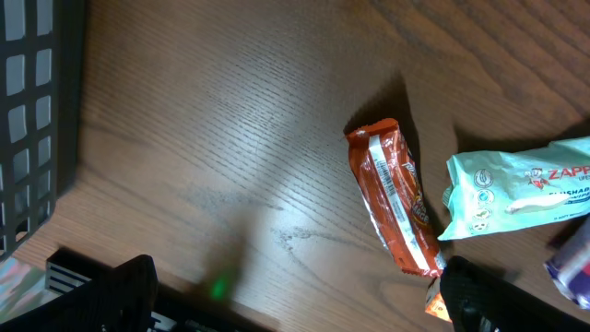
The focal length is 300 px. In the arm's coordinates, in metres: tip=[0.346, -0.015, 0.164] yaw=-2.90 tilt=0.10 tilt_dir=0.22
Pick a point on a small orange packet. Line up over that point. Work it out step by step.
Small orange packet: pixel (380, 156)
Where the gripper would land: (318, 115)
Error right in the image ~ 0.050 m
Error up in the image ~ -0.022 m
Image right, in the arm's axes = (cos(yaw), sin(yaw)) = (cos(-2.90), sin(-2.90)) = (-0.971, -0.239)
Image up, in the arm's axes = (-sin(yaw), cos(yaw)) = (0.239, -0.971)
Move = error right * image right + error up * image up = 0.050 * (-0.971, -0.239) + (-0.022) * (0.239, -0.971) = (-0.054, 0.009) m
New position = tip + move = (0.346, -0.015) + (-0.054, 0.009) = (0.292, -0.006) m
Length of the move = sqrt((-0.054)**2 + 0.009**2) = 0.055 m
Lined up to begin with (within 0.02 m)? 0.055 >= 0.02, so no
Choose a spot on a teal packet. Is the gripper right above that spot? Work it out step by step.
Teal packet: pixel (519, 190)
Where the gripper would land: (318, 115)
Error right in the image ~ 0.148 m
Error up in the image ~ -0.035 m
Image right, in the arm's axes = (cos(yaw), sin(yaw)) = (cos(-2.90), sin(-2.90)) = (-0.971, -0.239)
Image up, in the arm's axes = (-sin(yaw), cos(yaw)) = (0.239, -0.971)
Move = error right * image right + error up * image up = 0.148 * (-0.971, -0.239) + (-0.035) * (0.239, -0.971) = (-0.152, -0.001) m
New position = tip + move = (0.346, -0.015) + (-0.152, -0.001) = (0.194, -0.016) m
Length of the move = sqrt((-0.152)**2 + (-0.001)**2) = 0.152 m
Lined up (within 0.02 m)? 0.152 >= 0.02, so no
